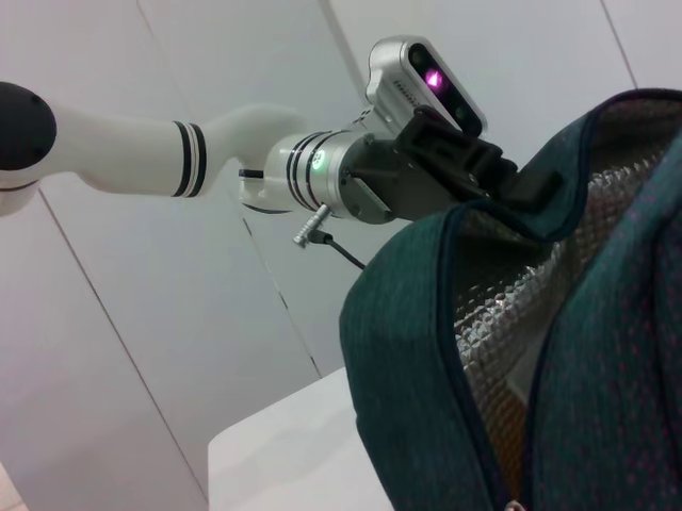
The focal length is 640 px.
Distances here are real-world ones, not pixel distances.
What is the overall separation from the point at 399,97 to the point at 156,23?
3.870 ft

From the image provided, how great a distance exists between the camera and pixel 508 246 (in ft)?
0.777

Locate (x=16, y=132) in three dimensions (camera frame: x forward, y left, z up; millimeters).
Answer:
(412, 209, 80)

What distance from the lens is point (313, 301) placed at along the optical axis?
1528 mm

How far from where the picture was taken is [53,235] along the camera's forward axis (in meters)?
1.459

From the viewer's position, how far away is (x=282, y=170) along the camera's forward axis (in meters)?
0.473

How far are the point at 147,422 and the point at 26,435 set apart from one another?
0.270m

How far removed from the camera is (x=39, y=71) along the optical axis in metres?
1.429

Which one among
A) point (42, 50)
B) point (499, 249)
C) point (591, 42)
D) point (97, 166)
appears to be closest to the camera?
point (499, 249)

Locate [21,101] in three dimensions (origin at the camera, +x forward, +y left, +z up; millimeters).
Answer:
(417, 209, 100)

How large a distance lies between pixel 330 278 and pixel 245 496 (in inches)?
38.93

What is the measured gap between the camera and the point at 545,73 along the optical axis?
2.698ft

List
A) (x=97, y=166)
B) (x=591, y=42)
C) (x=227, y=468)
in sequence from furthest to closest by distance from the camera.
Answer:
(x=591, y=42)
(x=227, y=468)
(x=97, y=166)

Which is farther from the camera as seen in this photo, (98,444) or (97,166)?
(98,444)

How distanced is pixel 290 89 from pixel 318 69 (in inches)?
3.11

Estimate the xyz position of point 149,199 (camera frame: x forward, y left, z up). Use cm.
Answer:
(147.4, 45.2, 13.4)

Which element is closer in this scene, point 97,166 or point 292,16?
point 97,166

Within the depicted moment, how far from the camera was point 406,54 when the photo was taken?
16.73 inches

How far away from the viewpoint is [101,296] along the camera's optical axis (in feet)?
4.844

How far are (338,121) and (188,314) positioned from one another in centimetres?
56.8

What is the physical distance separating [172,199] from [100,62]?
0.335 meters

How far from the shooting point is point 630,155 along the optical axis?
0.836 ft
